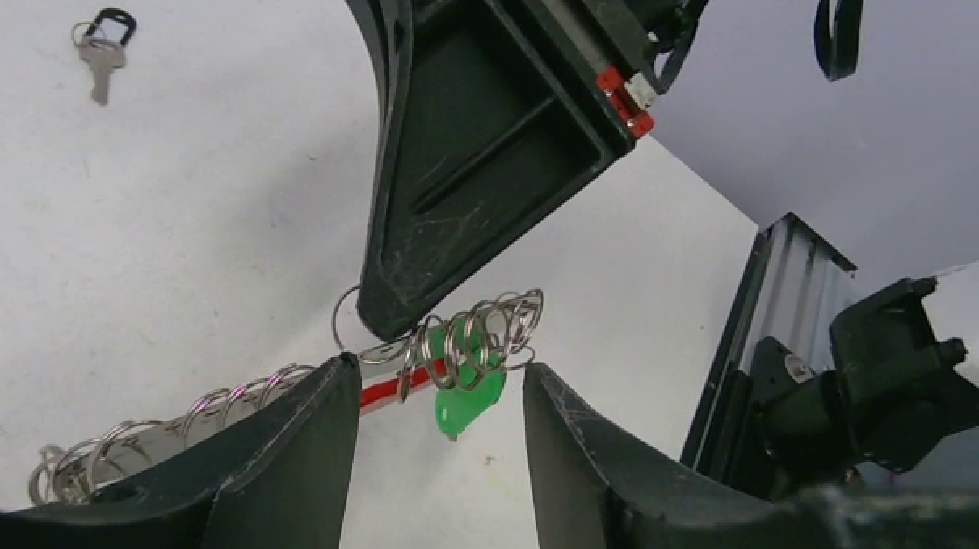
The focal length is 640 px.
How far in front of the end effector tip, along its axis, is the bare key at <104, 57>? 272 millimetres
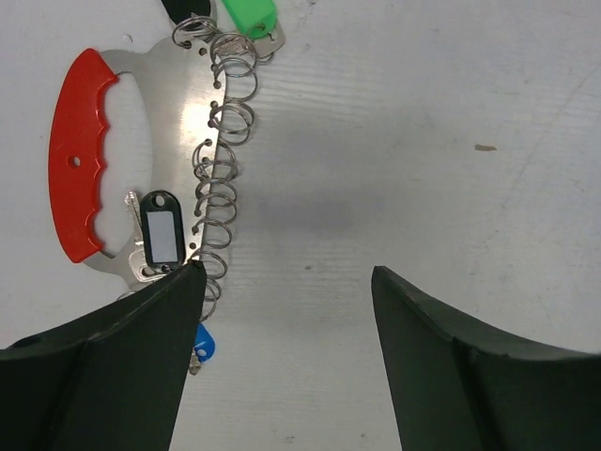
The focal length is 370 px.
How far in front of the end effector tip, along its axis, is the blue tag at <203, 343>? 11 millimetres
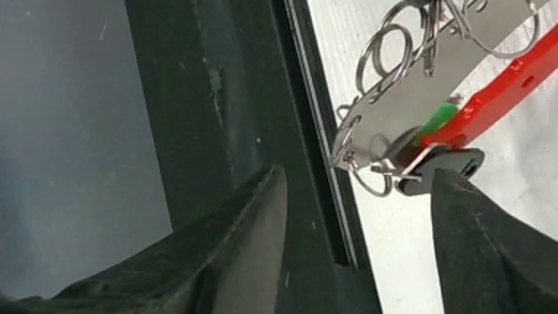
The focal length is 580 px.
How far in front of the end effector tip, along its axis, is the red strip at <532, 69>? 73 millimetres
